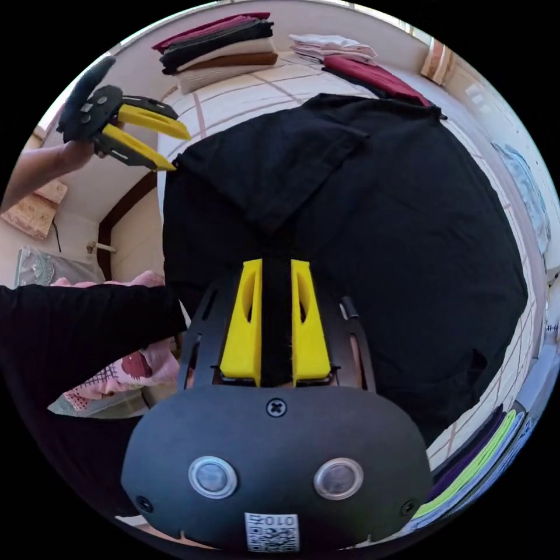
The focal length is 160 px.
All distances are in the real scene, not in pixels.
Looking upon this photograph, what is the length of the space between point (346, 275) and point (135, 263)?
129.0cm

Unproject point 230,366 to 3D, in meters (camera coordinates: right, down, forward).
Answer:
(-0.021, 0.034, 0.062)

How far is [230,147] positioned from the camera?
177 mm

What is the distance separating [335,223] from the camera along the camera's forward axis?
0.167 meters

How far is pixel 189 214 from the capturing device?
193 mm

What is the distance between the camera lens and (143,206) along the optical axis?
2.891 ft

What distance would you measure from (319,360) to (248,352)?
1.24 inches

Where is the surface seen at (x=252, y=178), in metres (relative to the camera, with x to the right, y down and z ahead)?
(-0.035, -0.135, 0.177)

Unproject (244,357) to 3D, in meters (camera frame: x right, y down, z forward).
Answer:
(-0.015, 0.031, 0.065)

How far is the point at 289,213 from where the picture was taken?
0.173m

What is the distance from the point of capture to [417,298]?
0.485 ft

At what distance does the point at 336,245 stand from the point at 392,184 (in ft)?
0.422

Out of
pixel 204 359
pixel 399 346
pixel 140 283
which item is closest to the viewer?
pixel 204 359

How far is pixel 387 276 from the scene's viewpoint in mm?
154

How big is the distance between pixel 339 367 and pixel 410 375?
0.163 metres

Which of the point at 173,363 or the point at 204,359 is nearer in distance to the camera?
the point at 204,359

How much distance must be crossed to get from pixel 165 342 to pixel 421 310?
70.1cm

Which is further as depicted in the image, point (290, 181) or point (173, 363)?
point (173, 363)

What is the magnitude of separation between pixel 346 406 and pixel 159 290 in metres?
0.466

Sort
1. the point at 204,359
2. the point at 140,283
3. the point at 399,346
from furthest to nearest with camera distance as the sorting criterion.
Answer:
the point at 140,283
the point at 399,346
the point at 204,359

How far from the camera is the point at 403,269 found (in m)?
0.153

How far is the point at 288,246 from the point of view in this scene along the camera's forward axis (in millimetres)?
173

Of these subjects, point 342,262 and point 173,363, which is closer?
point 342,262
